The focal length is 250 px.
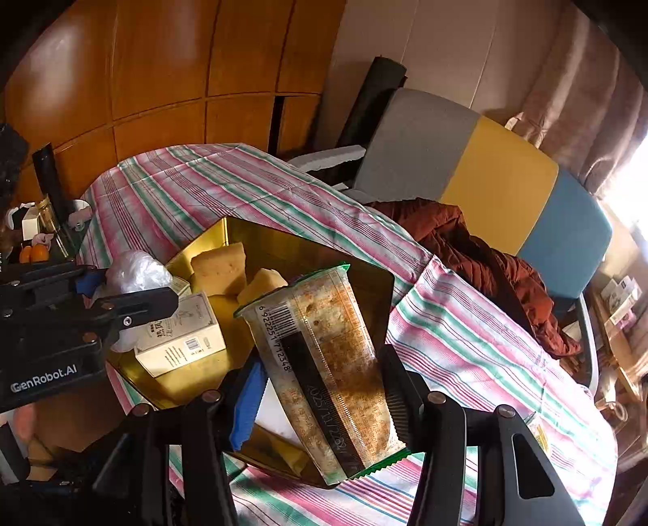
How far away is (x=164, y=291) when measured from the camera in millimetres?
126

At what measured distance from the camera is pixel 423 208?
586mm

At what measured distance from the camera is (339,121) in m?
1.226

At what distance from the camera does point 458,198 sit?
823mm

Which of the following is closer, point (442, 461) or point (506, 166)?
point (442, 461)

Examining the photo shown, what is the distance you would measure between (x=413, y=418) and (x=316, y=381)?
46 mm

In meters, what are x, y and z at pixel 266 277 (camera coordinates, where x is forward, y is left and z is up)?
(0.287, 0.065, 0.007)

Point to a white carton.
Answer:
(180, 336)

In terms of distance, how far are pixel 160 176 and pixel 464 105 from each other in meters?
1.260

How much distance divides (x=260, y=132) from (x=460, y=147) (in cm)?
91.8

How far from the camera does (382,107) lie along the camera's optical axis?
0.921 m

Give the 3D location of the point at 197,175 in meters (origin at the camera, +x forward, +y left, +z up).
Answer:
(0.549, 0.329, 0.282)

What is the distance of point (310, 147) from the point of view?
139.3cm

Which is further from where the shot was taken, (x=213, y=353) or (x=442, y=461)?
(x=213, y=353)

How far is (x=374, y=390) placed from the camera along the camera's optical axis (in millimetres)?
102

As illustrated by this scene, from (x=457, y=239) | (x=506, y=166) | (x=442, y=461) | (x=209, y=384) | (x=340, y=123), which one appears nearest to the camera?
(x=442, y=461)

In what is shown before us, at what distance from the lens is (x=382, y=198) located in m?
1.016

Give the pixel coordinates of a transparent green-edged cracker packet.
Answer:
[324,364]

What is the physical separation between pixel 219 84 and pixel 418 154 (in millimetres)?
858
